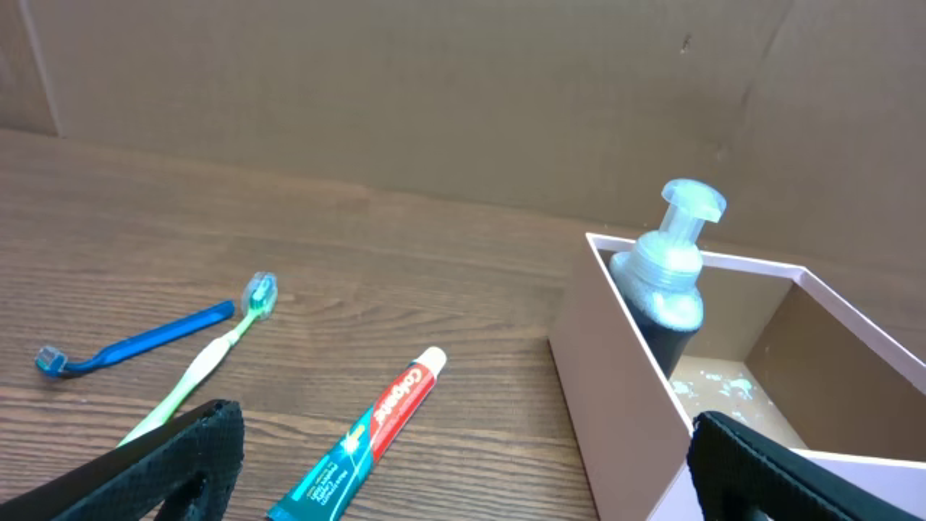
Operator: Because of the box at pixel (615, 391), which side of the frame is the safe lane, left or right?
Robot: left
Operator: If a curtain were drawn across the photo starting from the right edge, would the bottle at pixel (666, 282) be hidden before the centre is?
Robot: yes
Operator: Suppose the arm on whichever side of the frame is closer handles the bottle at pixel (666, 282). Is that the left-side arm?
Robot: no
